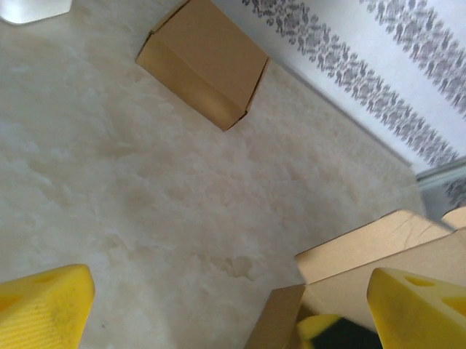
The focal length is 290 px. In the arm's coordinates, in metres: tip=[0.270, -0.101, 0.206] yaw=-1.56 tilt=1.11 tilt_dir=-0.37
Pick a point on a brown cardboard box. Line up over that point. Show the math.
Brown cardboard box: at (198, 54)
Going straight down, the gripper lands at: (86, 316)
Gap right in the picture ≈ 0.048 m
Gap up in the picture ≈ 0.300 m
Picture right, in the arm's axes = (cos(yaw), sin(yaw)) = (cos(-1.56), sin(-1.56)) = (0.011, -1.000)
Picture up, in the arm's axes = (-sin(yaw), cos(yaw)) = (1.000, 0.011)
Move = gap right × picture right + gap up × picture up = 0.048 × (0.011, -1.000) + 0.300 × (1.000, 0.011) = (0.301, -0.045) m
New position = tip + move = (0.270, -0.101) + (0.301, -0.045) = (0.571, -0.146) m
Distance to move = √(0.301² + (-0.045)²) = 0.304 m
Already lined up (within 0.02 m)? 0.304 ≥ 0.02, so no
